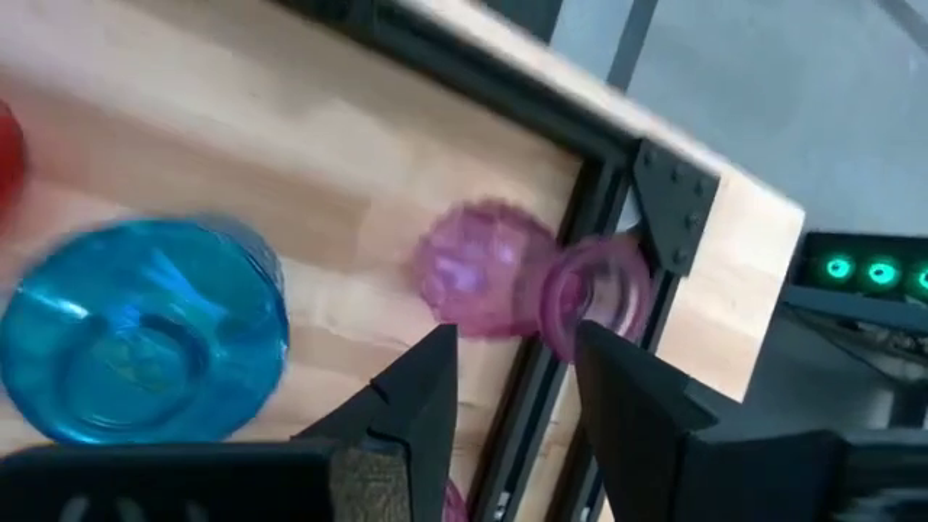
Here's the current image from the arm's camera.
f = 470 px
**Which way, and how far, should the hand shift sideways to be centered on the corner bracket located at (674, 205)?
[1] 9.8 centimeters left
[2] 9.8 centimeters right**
2

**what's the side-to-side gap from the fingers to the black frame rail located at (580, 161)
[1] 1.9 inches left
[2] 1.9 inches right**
2

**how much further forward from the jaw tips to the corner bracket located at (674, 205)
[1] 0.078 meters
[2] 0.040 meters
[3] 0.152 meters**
3

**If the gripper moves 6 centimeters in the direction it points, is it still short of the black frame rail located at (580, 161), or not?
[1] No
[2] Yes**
2

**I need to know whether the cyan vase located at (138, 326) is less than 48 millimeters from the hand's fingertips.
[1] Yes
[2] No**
2

